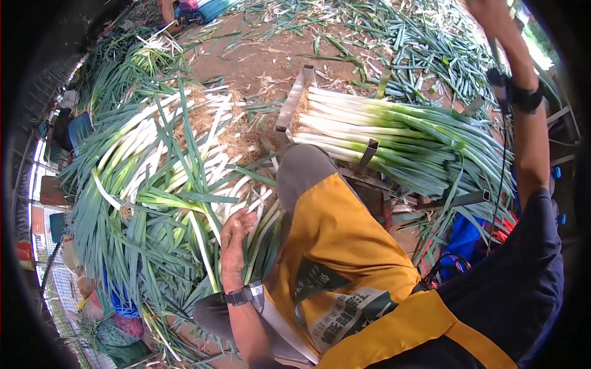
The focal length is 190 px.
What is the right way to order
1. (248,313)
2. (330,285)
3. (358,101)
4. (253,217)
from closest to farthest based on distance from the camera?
(248,313)
(330,285)
(253,217)
(358,101)

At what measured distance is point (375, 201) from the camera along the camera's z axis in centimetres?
74.6

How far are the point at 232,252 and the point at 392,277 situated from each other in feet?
1.12

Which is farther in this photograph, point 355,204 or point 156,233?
point 156,233

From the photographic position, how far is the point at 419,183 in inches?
21.20

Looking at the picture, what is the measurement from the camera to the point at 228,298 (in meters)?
0.34

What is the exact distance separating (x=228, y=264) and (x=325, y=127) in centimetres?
52.1

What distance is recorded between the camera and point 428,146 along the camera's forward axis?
0.48 metres

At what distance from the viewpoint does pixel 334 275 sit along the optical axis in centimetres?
39.7

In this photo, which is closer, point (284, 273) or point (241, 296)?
point (241, 296)

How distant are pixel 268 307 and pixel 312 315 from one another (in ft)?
0.46

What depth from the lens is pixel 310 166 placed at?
37.1cm

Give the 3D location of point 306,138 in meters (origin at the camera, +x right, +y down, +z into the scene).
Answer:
(0.027, -0.162, 0.638)

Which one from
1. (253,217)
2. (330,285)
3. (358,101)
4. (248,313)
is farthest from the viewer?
(358,101)

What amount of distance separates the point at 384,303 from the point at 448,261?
0.63m

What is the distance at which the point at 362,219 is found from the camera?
1.214 feet

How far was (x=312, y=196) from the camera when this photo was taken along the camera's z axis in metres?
0.37

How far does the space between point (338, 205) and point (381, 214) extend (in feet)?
1.59

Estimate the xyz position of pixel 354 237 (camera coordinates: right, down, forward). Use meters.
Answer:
(0.113, 0.105, 0.363)

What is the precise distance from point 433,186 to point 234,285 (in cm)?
63.6

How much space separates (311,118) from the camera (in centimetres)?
65.2

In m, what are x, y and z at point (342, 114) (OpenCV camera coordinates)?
(0.159, -0.258, 0.643)

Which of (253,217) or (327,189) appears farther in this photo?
(253,217)
